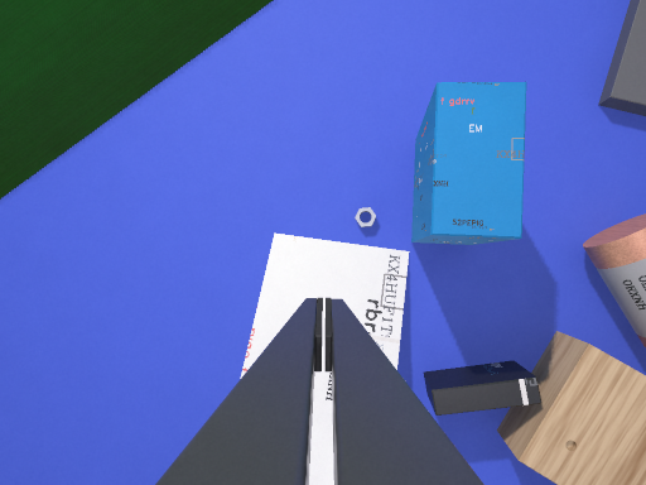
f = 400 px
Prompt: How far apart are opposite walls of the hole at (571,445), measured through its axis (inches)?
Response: 0.2

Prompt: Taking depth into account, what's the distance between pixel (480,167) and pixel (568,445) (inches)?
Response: 6.7

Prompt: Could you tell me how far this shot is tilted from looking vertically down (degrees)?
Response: 7

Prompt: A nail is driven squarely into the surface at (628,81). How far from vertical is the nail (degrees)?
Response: 0

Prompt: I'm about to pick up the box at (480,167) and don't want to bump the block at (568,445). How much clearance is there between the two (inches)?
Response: 3.1

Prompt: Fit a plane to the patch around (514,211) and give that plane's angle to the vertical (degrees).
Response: 89

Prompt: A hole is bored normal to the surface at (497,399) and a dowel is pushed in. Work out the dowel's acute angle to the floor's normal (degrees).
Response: 0

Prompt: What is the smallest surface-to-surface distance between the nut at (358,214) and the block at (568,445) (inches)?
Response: 5.5

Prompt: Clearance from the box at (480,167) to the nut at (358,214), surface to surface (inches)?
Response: 1.0

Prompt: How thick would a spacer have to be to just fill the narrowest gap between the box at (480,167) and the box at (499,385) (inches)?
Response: 3.2

